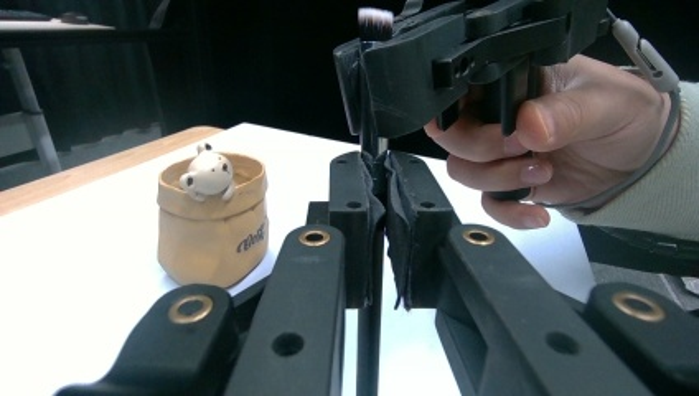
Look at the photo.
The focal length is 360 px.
The small pale-tipped tuft at (375, 18) lies at a distance from the surface at (117, 348) of about 9 inches.
The surface at (689, 221) lies at a distance from the surface at (225, 220) of about 11 inches.
The surface at (370, 311) lies at a distance from the surface at (655, 117) of about 7 inches.
The surface at (89, 296) lies at a distance from the surface at (572, 210) of about 13 inches.
Looking through the camera, the small pale-tipped tuft at (375, 18) is about 4 inches away.
The camera sees the surface at (117, 348) at a depth of 8 inches.
